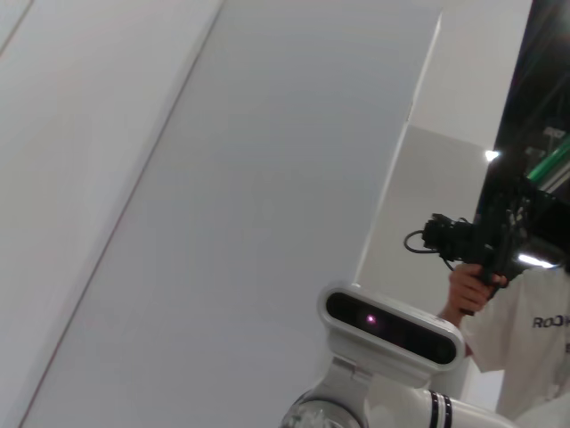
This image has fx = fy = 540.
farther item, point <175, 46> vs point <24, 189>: Point <175, 46>
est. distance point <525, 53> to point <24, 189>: 372.2 cm
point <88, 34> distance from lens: 65.3 cm
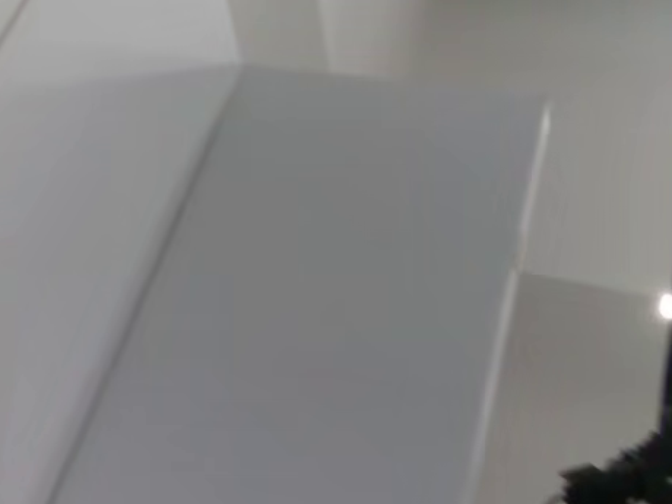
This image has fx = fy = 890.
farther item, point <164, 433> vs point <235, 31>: Point <235, 31>
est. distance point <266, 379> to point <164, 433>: 11.7 cm
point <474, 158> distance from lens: 103.2 cm
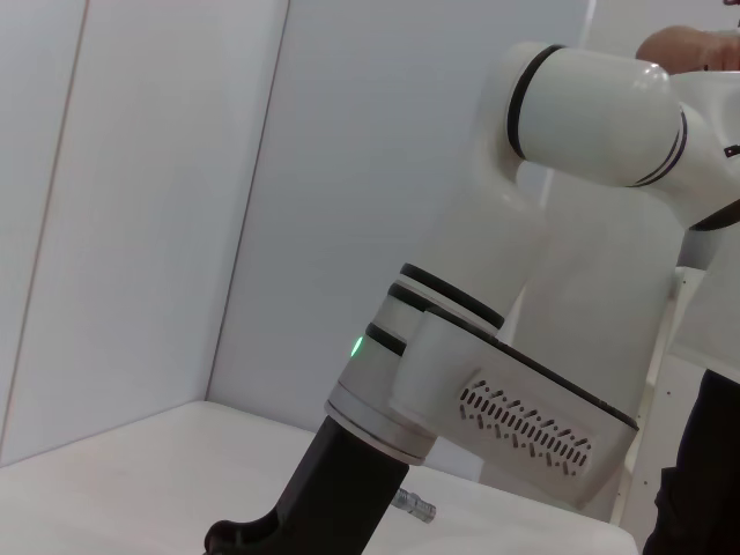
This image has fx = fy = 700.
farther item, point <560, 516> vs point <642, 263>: Point <642, 263>
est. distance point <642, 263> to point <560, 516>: 116.1 cm
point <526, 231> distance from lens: 37.8 cm
